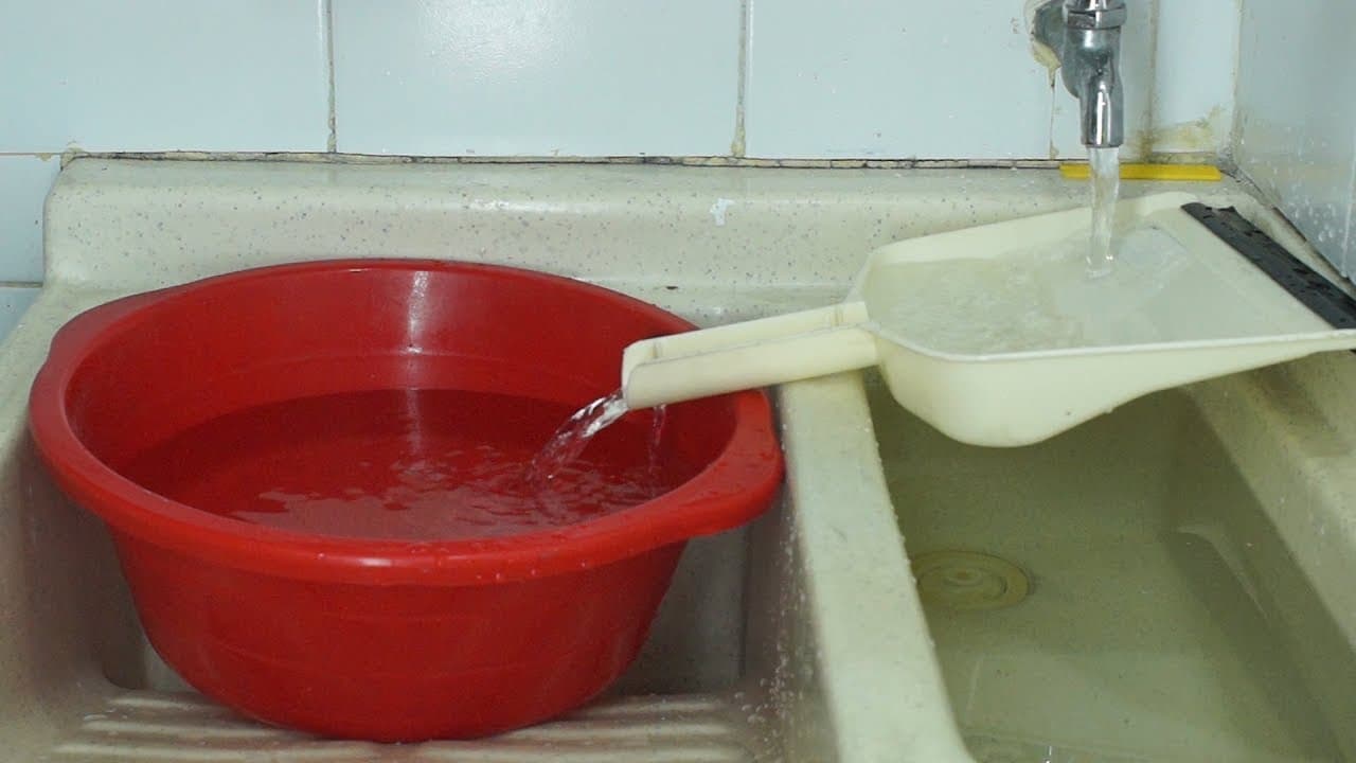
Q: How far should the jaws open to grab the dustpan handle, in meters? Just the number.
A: 0.04
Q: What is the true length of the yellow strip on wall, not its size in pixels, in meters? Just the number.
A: 0.11
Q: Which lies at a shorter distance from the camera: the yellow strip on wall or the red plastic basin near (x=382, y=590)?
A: red plastic basin
